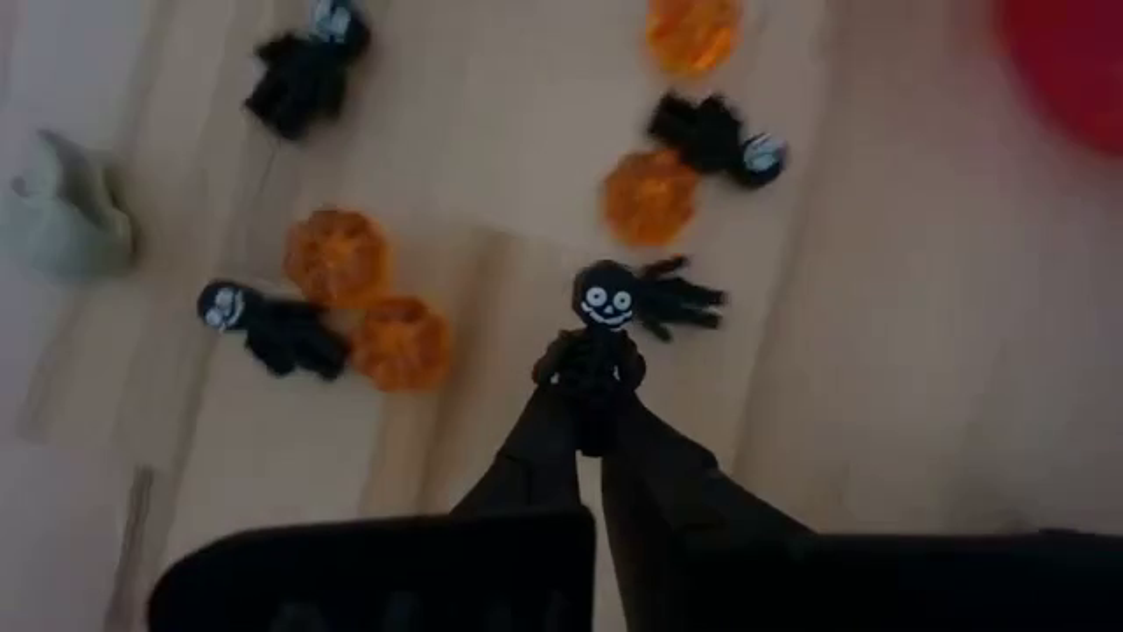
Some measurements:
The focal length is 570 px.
Prompt: Relative to the orange Halloween decoration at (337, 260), is the camera's pointing error a leftward one?
Response: no

Prompt: Is it false that the orange Halloween decoration sits left of the photo's centre?
Response: no

